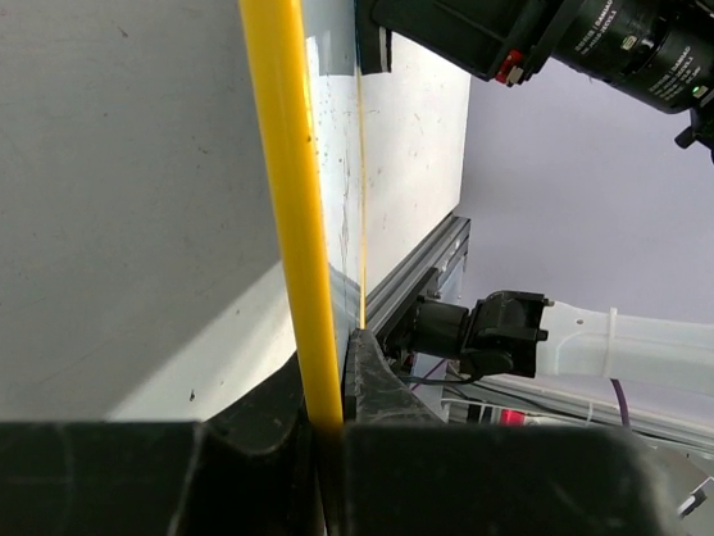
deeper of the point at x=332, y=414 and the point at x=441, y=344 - The point at x=441, y=344
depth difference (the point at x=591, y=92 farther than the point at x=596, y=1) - 40.5 centimetres
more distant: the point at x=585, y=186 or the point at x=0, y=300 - The point at x=585, y=186
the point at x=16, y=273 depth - 15.4 centimetres
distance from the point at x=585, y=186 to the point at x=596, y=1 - 49.6 centimetres
